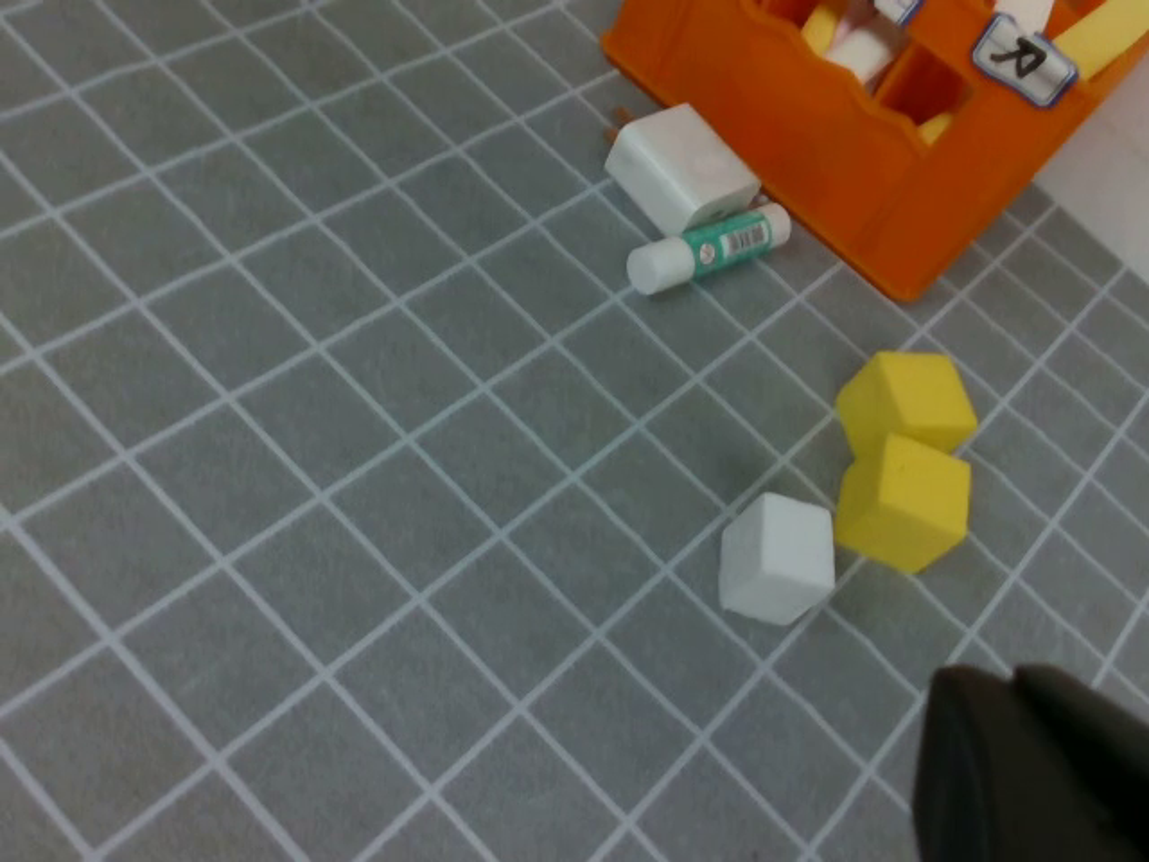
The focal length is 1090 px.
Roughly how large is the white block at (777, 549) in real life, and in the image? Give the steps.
Real size ≈ 4.8 cm
Edge pixels: (777, 494), (777, 624)
Size in pixels = 624 - 494 = 130 px
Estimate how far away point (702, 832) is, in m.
0.341
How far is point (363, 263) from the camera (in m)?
0.415
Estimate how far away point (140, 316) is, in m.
0.372
